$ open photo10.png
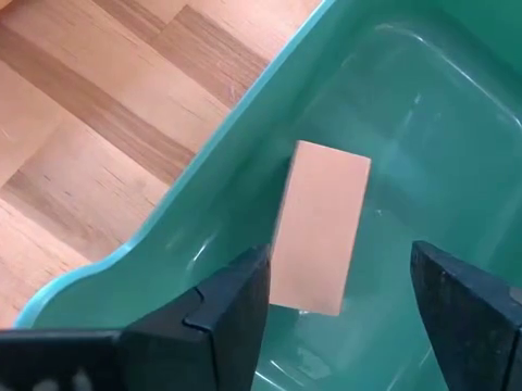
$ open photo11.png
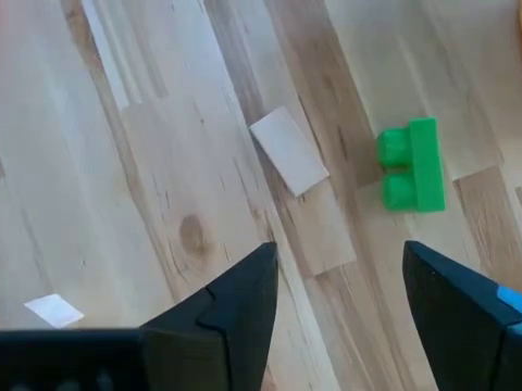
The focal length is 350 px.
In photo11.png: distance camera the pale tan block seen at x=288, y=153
0.253 m

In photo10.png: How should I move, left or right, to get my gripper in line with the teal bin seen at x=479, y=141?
Right

